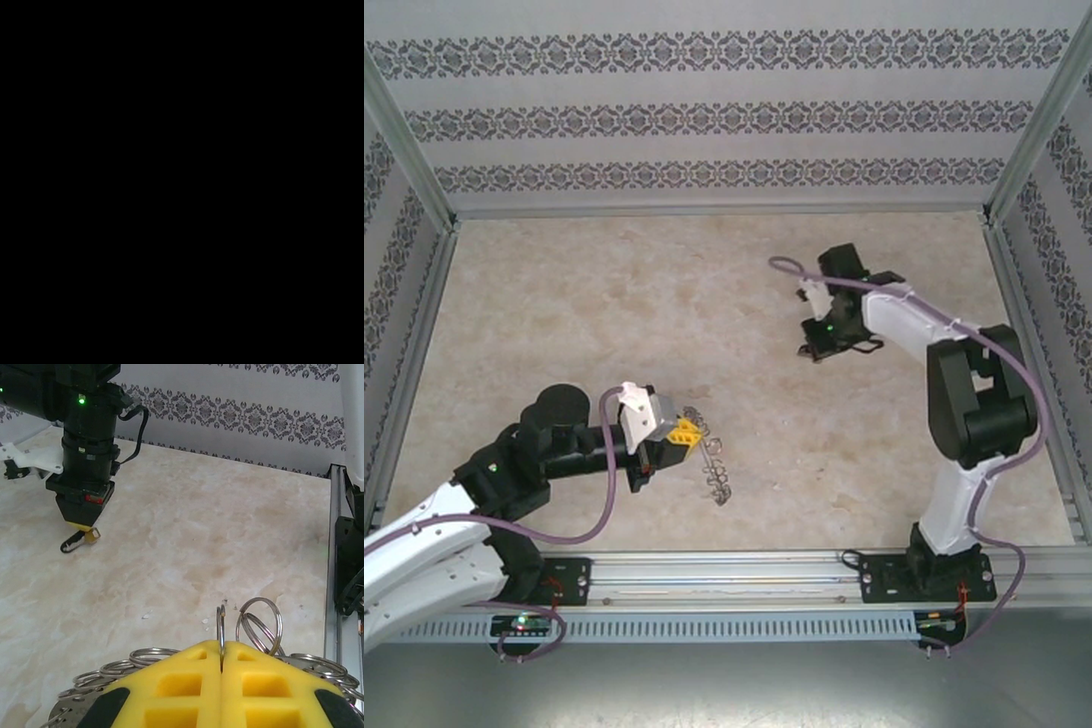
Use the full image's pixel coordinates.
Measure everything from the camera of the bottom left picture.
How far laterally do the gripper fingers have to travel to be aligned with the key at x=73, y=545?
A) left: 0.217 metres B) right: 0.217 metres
A) left: 0.217 metres
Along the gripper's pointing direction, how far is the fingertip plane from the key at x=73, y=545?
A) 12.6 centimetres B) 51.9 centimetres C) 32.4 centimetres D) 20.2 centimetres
C) 32.4 centimetres
